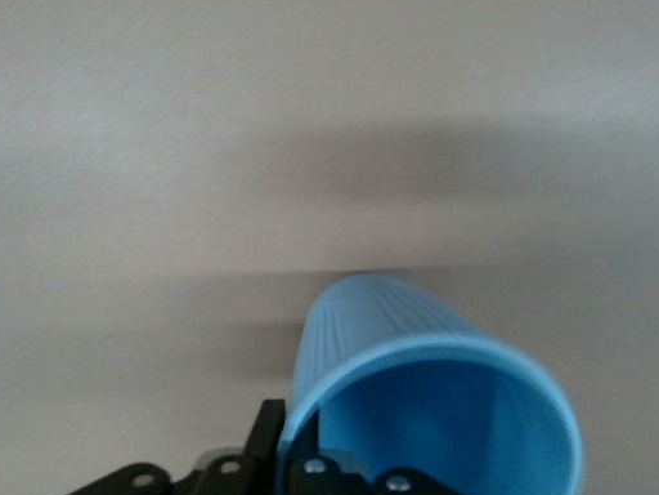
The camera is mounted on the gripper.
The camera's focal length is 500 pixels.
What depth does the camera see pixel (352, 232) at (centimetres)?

22.2

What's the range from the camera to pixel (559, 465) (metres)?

0.141

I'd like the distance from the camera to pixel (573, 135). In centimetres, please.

21.9

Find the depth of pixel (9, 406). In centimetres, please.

22.9

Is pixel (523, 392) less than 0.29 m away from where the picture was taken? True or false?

True.

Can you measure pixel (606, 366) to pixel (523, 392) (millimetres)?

105

